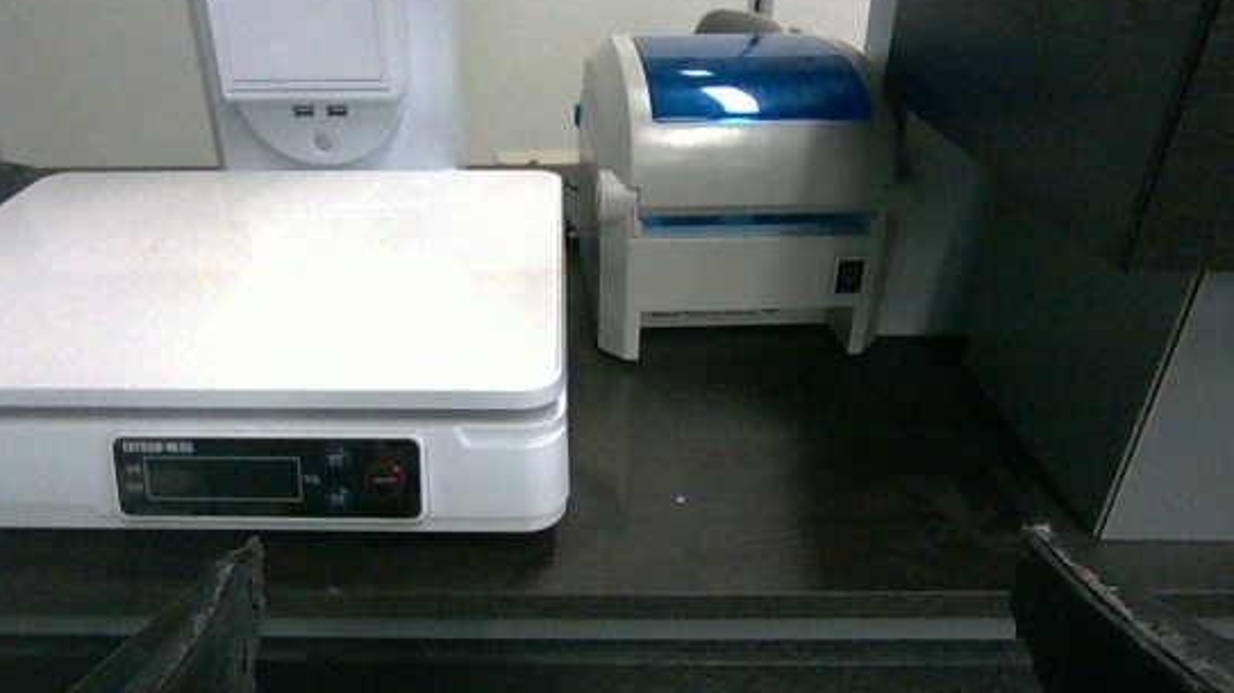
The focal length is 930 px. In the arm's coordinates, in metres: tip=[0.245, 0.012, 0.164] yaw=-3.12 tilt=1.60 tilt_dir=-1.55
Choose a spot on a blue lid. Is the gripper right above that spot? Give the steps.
Blue lid: at (741, 189)
Spot straight below the gripper: below the picture
Gap right in the picture ≈ 0.095 m
Gap up in the picture ≈ 0.421 m
Picture right, in the arm's axes = (cos(yaw), sin(yaw)) = (cos(-3.12), sin(-3.12)) = (-1.000, -0.022)
Picture up, in the arm's axes = (-sin(yaw), cos(yaw)) = (0.022, -1.000)
Move = gap right × picture right + gap up × picture up = 0.095 × (-1.000, -0.022) + 0.421 × (0.022, -1.000) = (-0.086, -0.423) m
Goal = tip + move = (0.245, 0.012) + (-0.086, -0.423) = (0.159, -0.411) m
Distance to move = √((-0.086)² + (-0.423)²) = 0.432 m
Lined up (within 0.02 m)? 0.432 ≥ 0.02, so no
